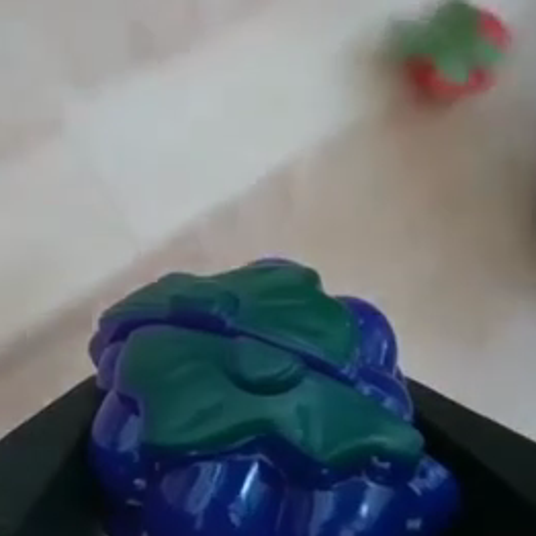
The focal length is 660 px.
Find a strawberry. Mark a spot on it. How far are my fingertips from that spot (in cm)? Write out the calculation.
Where the fingertips would meet: at (257, 413), depth: about 11.0 cm
Strawberry: at (451, 46), depth: about 23.3 cm
Forward = object depth - fingertip depth = 23.3 - 11.0 = 12.3 cm
Right of the fingertips: about 8.0 cm
Down from the fingertips: about -10.8 cm
Total distance = sqrt(forward^2 + right^2 + down^2) = sqrt(12.3^2 + 8.0^2 + (-10.8)^2) = 18.2 cm
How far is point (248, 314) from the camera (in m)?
0.087
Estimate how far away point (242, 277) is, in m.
0.093
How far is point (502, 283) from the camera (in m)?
0.278
